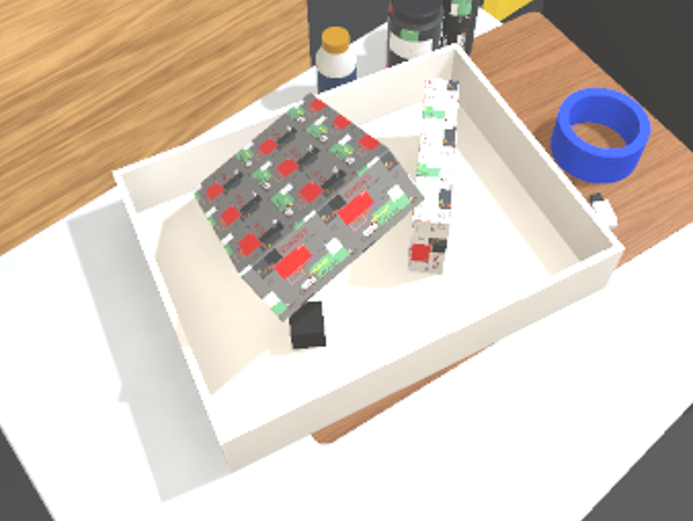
Input: i need the depth for the bottle @ (x=335, y=60)
[A] 50.8 cm [B] 29.1 cm [C] 16.7 cm [D] 88.6 cm
Output: D
Input: Distance of point (x=341, y=19) from the lens?
[A] 217.0 cm [B] 475.2 cm [C] 146.7 cm [D] 321.1 cm
Output: A
Input: How far apart, point to point, are the bottle @ (x=335, y=60) and the jar @ (x=413, y=23)?
[A] 17.6 cm [B] 9.4 cm
Output: B
Input: Find the real distance, not the image one, between point (x=238, y=93) and point (x=411, y=83).
[A] 14.3 cm [B] 30.4 cm [C] 137.4 cm [D] 64.7 cm
Output: D
Input: What's the 3D distance point (x=255, y=403) to point (x=238, y=161)?
[A] 11.1 cm [B] 23.2 cm [C] 5.3 cm
Output: B
Input: I'd like to know the distance between point (x=466, y=1) and point (x=509, y=403).
[A] 14.7 cm [B] 74.8 cm [C] 25.3 cm [D] 43.5 cm
Output: D
Input: Tell me how far into the scene the jar @ (x=413, y=23) sits, measured from the camera.
[A] 40.8 cm [B] 87.4 cm [C] 187.6 cm [D] 402.5 cm
Output: B
Input: From the camera, how far is point (x=238, y=161)?
[A] 41.7 cm [B] 82.7 cm
Output: B
